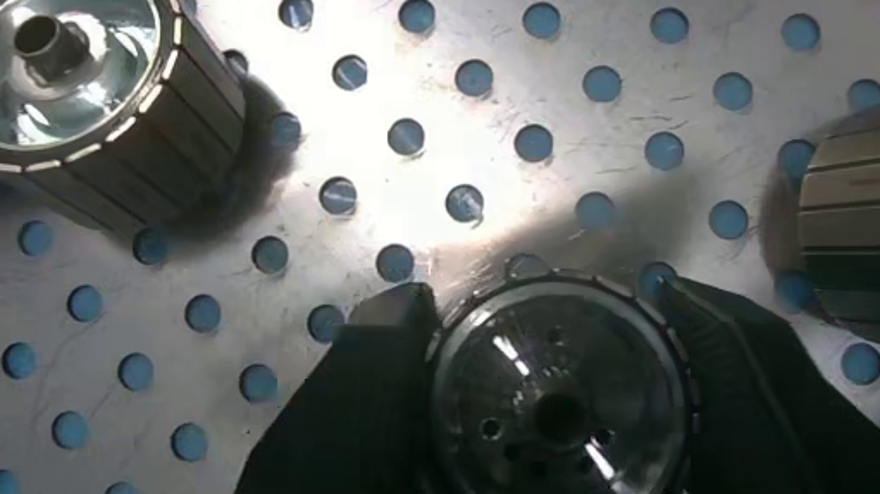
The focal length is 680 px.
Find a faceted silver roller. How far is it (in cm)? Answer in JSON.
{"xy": [563, 400], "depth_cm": 8.9}
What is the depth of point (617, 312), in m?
0.10
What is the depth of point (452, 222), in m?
0.11
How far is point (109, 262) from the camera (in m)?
0.11
